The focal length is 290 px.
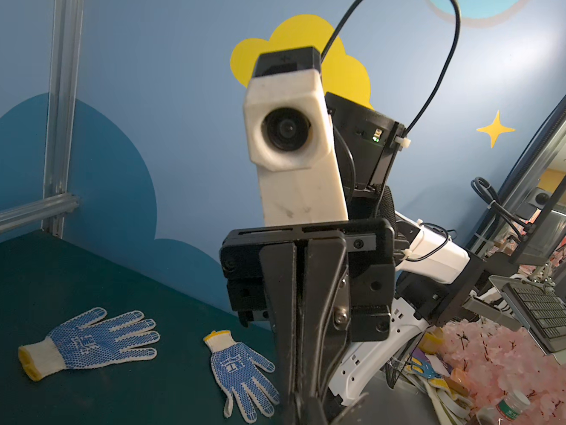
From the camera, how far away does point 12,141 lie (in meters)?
0.639

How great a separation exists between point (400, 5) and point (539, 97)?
33.2 centimetres

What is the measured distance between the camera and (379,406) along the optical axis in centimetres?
66.2

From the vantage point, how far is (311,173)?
14.8 cm

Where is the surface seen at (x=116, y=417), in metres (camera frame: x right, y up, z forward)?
(-0.270, -0.311, 0.444)

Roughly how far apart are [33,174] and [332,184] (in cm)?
81.3

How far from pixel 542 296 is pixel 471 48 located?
54.2cm

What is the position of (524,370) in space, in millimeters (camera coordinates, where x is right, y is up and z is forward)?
(659, -398, 700)

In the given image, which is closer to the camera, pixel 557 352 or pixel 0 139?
pixel 557 352

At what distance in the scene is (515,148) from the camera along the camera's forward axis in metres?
0.620

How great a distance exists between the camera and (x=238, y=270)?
16.5cm

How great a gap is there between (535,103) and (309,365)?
753 mm

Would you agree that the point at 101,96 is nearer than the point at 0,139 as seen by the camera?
No

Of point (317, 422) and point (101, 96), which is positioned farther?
point (101, 96)

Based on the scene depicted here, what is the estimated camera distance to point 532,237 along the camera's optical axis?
1.595 feet

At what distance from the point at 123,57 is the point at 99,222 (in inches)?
14.89

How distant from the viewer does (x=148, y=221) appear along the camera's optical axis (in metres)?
0.776

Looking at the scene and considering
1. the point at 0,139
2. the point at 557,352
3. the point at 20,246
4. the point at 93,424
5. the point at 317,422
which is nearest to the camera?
the point at 317,422

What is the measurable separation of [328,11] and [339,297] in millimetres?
621

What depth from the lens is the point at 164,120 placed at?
708mm

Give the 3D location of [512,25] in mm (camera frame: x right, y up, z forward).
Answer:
(437, 325, 572)

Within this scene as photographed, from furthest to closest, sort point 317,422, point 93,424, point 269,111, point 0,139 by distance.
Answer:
point 0,139 > point 93,424 > point 269,111 > point 317,422

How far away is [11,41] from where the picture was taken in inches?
23.23
